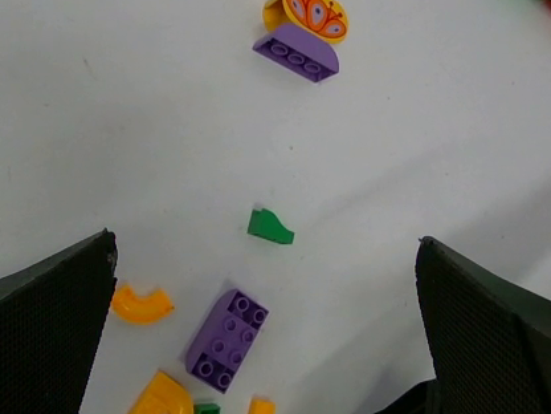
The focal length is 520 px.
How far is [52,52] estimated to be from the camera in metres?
0.325

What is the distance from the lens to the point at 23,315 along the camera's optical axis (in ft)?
0.326

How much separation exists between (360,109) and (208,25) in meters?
0.154

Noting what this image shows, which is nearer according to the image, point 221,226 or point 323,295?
point 221,226

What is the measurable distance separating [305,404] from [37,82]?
0.300 meters

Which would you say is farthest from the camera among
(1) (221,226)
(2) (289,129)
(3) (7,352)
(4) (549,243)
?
(4) (549,243)

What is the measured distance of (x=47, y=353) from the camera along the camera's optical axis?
0.360ft

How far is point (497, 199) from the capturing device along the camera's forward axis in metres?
0.551

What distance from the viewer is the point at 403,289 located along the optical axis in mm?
471

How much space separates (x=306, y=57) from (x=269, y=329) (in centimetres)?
21.2

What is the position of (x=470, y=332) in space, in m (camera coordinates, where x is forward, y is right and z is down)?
(0.104, 0.039, 0.025)

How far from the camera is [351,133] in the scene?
17.69 inches

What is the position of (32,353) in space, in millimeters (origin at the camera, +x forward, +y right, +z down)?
(103, -48, 29)

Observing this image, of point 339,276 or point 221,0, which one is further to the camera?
point 339,276

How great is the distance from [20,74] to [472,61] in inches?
17.30

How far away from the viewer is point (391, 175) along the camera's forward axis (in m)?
0.471

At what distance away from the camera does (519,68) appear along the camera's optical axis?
591 mm

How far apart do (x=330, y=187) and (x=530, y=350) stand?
1.172 feet

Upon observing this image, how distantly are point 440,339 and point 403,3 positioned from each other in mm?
444

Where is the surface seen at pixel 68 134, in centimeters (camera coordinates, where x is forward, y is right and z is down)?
(32.7, -13.1, -4.6)

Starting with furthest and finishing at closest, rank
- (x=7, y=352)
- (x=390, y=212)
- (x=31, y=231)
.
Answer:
(x=390, y=212) → (x=31, y=231) → (x=7, y=352)

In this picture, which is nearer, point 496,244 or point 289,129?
point 289,129

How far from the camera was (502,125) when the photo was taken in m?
0.565
